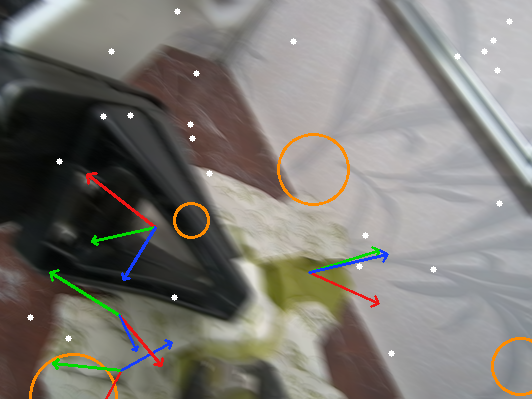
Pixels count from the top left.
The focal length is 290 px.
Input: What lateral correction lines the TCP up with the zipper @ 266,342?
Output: 0.6 inches right.
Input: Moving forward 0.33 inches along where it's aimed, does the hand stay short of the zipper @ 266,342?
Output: Yes.
